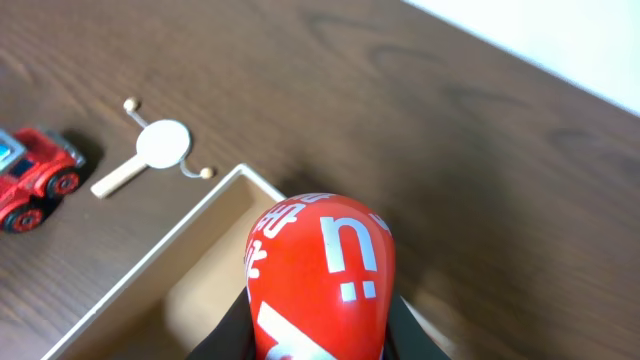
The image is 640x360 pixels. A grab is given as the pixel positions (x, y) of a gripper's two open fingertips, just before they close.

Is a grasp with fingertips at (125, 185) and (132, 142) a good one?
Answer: No

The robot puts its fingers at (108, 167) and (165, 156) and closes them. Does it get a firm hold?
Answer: No

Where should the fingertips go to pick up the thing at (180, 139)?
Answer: [[127, 140], [147, 184]]

